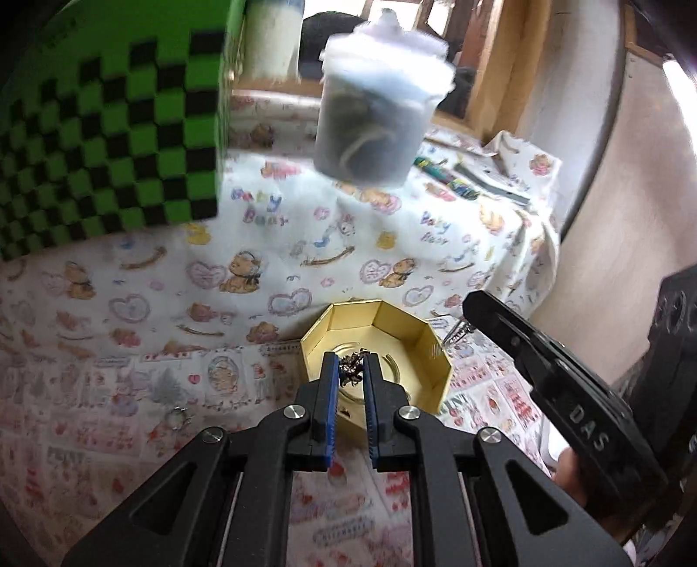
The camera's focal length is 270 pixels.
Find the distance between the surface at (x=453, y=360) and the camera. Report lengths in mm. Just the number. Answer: 267
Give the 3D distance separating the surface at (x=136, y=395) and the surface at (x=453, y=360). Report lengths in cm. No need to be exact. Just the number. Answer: 31
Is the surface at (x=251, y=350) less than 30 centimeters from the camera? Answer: yep
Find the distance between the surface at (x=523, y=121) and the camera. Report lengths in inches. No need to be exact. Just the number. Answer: 11
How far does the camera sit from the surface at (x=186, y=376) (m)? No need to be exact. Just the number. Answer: 0.19
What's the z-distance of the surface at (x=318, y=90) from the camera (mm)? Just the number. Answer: 222
